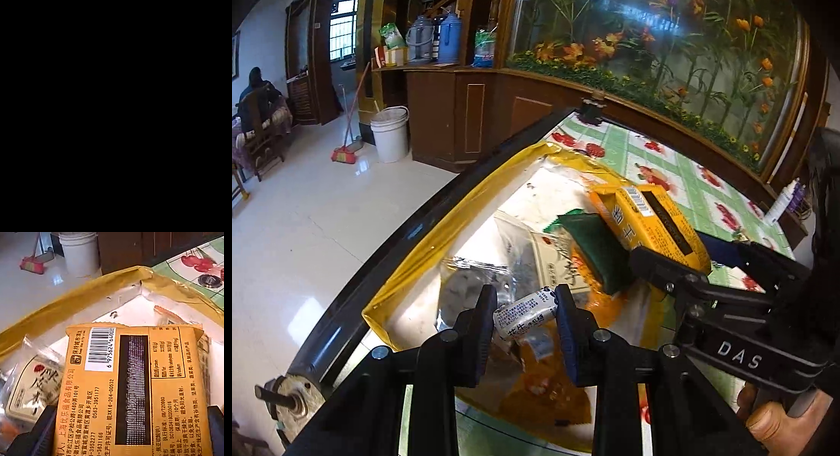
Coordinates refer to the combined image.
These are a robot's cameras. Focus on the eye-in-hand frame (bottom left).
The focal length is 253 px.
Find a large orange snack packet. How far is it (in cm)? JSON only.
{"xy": [133, 405], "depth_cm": 10.9}
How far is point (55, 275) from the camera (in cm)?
195.9
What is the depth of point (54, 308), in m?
0.256
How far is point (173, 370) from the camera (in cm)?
12.0
